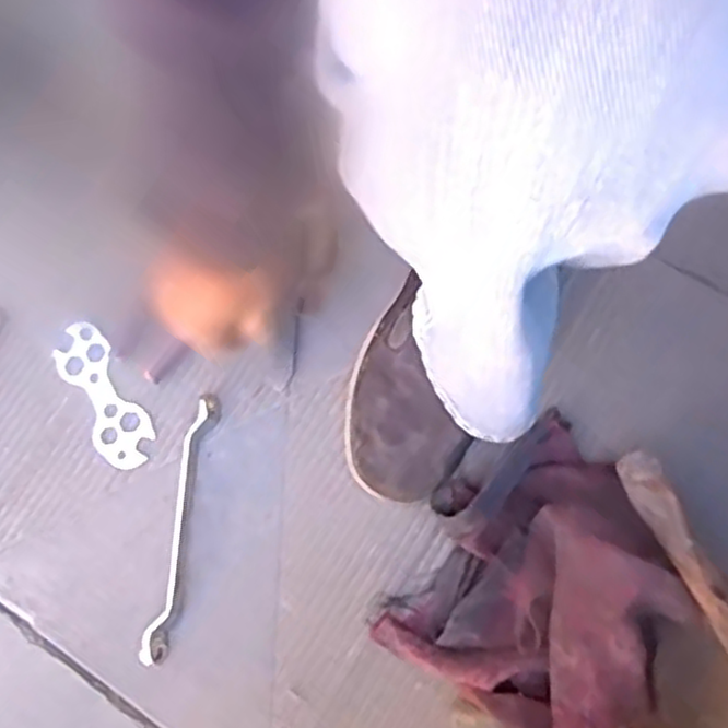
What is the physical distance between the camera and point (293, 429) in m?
0.618

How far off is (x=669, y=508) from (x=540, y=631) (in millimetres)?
115

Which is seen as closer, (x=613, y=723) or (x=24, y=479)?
(x=613, y=723)

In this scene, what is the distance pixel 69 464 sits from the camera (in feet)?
2.035

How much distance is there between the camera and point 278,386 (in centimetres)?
62.4

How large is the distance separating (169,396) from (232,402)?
0.050 m

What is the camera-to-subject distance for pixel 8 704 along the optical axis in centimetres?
57.9

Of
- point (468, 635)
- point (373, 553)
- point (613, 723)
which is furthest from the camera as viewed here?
point (373, 553)

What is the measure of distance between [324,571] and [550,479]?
0.175 m

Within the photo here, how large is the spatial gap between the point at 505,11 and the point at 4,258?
25.07 inches

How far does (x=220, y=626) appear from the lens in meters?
0.581

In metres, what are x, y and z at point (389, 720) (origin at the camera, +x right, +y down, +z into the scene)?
(0.018, 0.247, 0.573)

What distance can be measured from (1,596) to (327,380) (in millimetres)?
288

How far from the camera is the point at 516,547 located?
0.551 m

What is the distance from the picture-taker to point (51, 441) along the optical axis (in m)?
0.627

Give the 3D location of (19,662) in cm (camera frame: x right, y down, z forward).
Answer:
(-24.9, 21.5, 58.6)

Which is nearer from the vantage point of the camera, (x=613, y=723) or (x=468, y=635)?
(x=613, y=723)

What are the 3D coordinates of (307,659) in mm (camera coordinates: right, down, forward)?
(-40, 209, 579)

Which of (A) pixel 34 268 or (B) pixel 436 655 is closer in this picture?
(B) pixel 436 655

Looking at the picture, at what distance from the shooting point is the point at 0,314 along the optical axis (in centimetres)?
65.9

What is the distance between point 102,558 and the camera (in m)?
0.598

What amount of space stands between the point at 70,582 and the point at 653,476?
41.5 cm

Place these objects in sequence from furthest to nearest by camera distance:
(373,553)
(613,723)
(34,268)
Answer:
(34,268) → (373,553) → (613,723)
